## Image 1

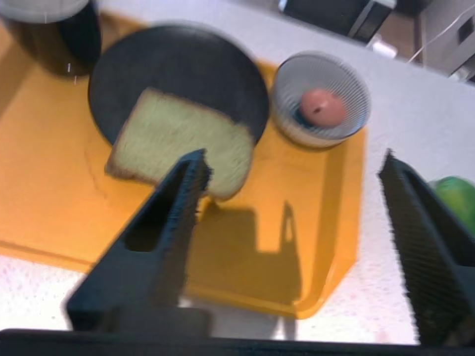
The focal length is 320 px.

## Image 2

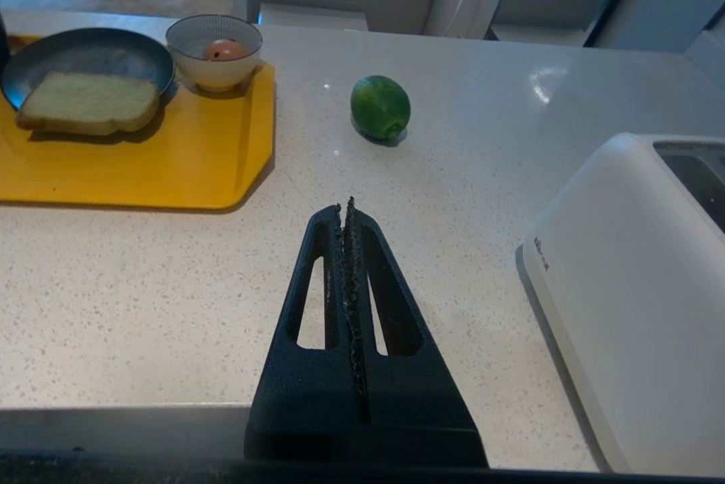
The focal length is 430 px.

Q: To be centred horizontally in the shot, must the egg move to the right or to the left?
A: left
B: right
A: B: right
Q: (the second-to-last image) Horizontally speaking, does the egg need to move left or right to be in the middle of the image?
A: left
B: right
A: A: left
